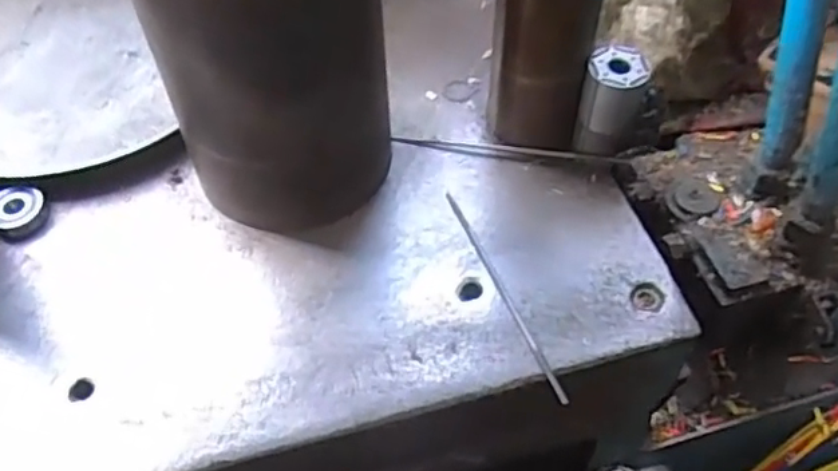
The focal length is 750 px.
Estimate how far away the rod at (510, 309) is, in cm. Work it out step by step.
Endpoints: (445, 192), (566, 405)
True span ≈ 14.6 cm
Span in the image = √((566 − 445)² + (405 − 192)²) = 245 px
Depth = focal length × true span ÷ span in the image = 750 × 14.6 ÷ 245 = 44.7 cm
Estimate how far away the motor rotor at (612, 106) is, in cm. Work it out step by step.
Endpoints: (623, 44), (601, 155)
True span ≈ 7.3 cm
Span in the image = √((623 − 601)² + (155 − 44)²) = 113 px
Depth = focal length × true span ÷ span in the image = 750 × 7.3 ÷ 113 = 48.5 cm
